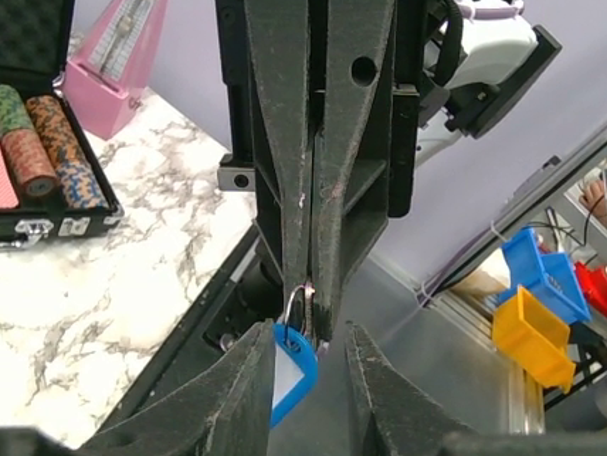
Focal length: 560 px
Does the surface at (236, 327) or the surface at (329, 64) sit farther from the camera? Use a full sentence.
=> Comparing the surface at (329, 64) and the surface at (236, 327), the more distant object is the surface at (236, 327).
From the camera's point of view, which is nearer: the surface at (446, 61) or the surface at (424, 358)? Use a full sentence.
=> Between the surface at (446, 61) and the surface at (424, 358), the one closer to the camera is the surface at (446, 61).
Does the surface at (214, 181) appear closer to the camera than the surface at (409, 10) in this picture? (yes/no)
=> no
Estimate the distance that separates the surface at (446, 61) and the surface at (214, 181). Use a full sentence.
=> The real-world distance between the surface at (446, 61) and the surface at (214, 181) is approximately 22.2 in.
how far away is the surface at (152, 189) from the surface at (409, 10)
Use a full sentence.
=> The surface at (152, 189) lies at a distance from the surface at (409, 10) of about 23.8 in.
Where along the depth axis is the surface at (152, 189), counting from the camera? Use a full sentence.
=> The camera is separated from the surface at (152, 189) by 29.8 in.
Length of the straight line joining the surface at (236, 327) and the surface at (329, 64)? Use a full sentence.
=> The surface at (329, 64) lies at a distance from the surface at (236, 327) of about 21.0 in.
